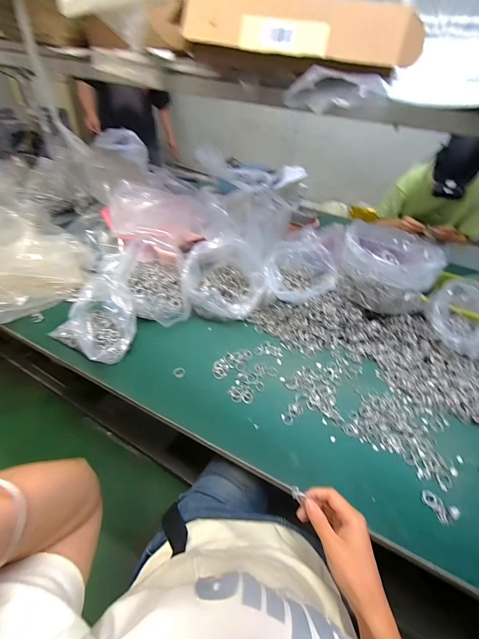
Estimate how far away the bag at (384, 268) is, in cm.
63.1
